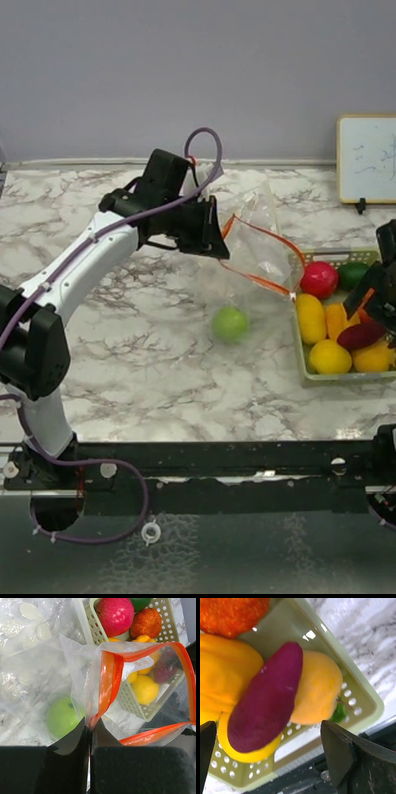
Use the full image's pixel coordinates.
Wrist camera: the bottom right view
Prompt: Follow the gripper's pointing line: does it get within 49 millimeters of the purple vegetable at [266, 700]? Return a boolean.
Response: true

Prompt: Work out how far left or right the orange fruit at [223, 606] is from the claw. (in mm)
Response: left 34

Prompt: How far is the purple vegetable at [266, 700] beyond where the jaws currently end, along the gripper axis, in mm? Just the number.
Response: 7

